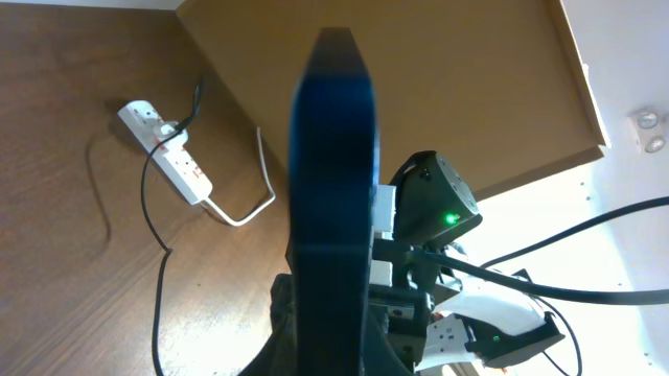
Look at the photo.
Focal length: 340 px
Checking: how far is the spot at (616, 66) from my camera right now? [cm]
216.0cm, roughly.
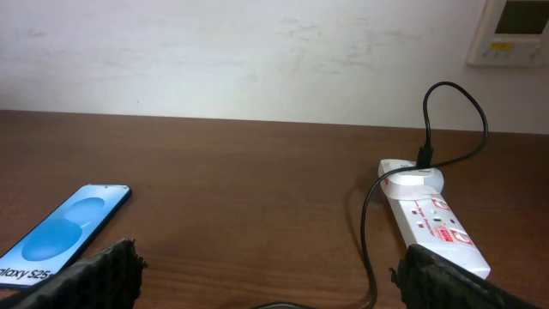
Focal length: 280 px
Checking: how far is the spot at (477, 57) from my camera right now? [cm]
52.0cm, roughly.
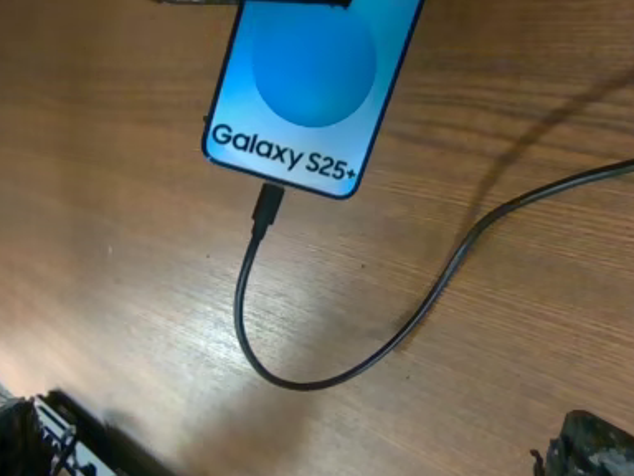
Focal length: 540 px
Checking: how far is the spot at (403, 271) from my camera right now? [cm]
30.1cm, roughly.
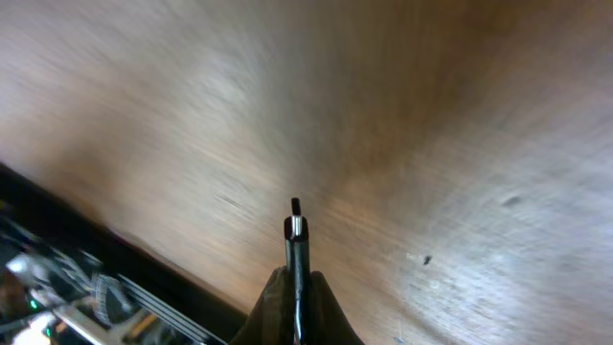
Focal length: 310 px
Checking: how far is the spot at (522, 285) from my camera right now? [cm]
8.5cm, roughly.
